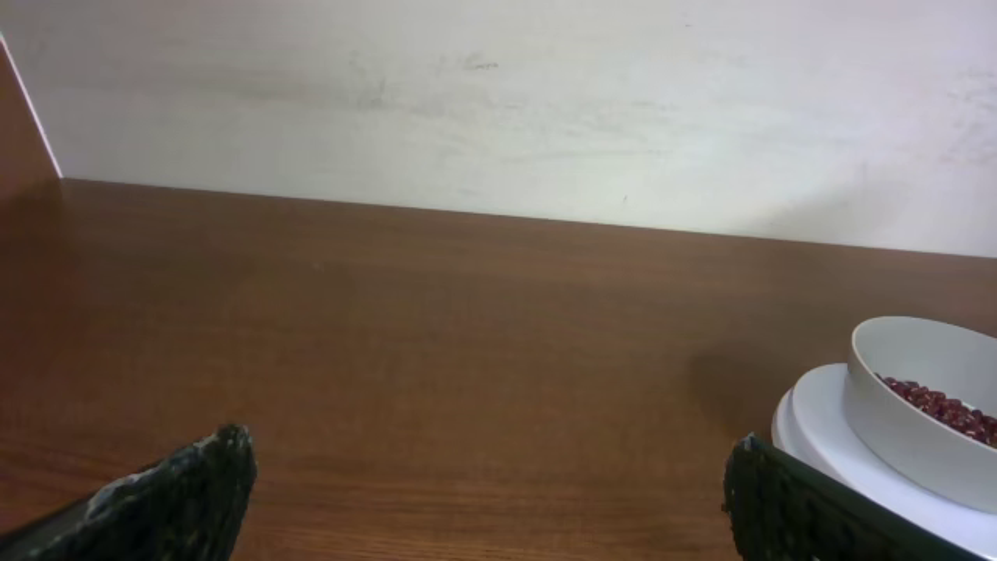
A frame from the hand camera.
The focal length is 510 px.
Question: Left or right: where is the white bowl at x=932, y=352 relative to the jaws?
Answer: Right

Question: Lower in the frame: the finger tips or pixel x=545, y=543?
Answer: Pixel x=545, y=543

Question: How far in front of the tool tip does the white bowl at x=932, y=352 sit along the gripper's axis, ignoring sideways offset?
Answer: 18.9cm

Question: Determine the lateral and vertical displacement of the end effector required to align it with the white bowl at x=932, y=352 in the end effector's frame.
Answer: Right: 26.8cm, then down: 10.4cm

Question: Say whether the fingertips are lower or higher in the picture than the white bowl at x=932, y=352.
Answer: Lower

